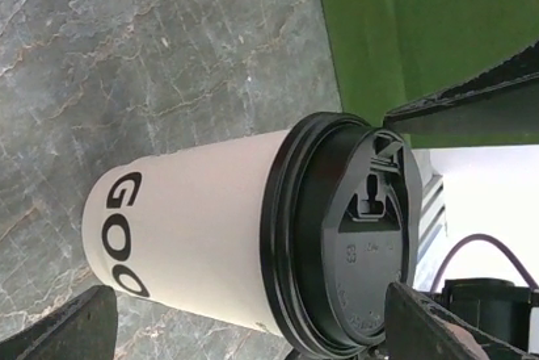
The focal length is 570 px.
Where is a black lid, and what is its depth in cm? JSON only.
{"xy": [341, 202], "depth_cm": 18.2}
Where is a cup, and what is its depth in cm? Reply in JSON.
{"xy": [252, 229], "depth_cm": 18.3}
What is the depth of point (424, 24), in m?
0.413
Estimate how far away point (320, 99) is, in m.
0.443
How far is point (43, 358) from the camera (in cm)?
9.7
